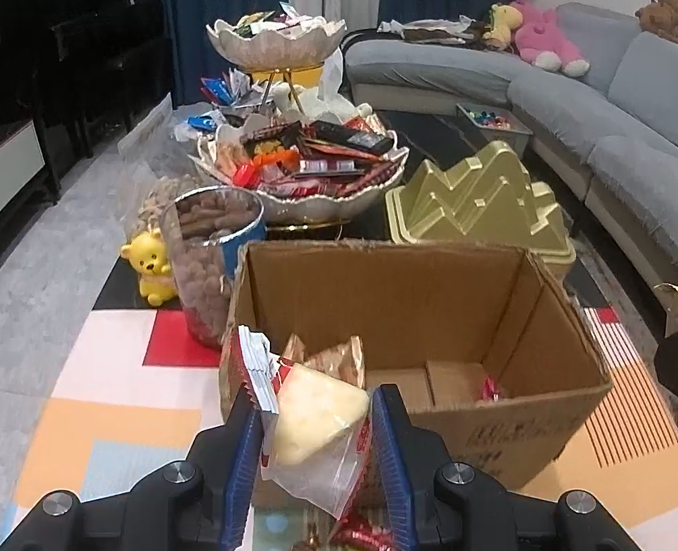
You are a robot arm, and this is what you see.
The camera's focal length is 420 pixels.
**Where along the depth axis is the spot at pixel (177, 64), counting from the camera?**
The camera's distance to the spot at pixel (177, 64) comes out to 219 centimeters.

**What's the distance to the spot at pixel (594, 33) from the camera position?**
From where the picture was taken, the spot at pixel (594, 33) is about 170 centimeters away.

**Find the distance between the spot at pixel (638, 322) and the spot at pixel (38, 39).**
In the real scene, the spot at pixel (638, 322) and the spot at pixel (38, 39) are separated by 222 centimeters, point to point.

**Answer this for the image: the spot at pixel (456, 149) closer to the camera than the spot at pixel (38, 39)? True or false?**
true

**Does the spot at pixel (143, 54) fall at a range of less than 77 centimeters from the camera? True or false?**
false

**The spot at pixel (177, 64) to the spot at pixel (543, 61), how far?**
Between the spot at pixel (177, 64) and the spot at pixel (543, 61), the distance is 210 centimeters.

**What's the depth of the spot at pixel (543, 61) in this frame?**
The scene depth at the spot at pixel (543, 61) is 176 centimeters.

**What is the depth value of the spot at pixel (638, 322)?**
The depth of the spot at pixel (638, 322) is 100 centimeters.

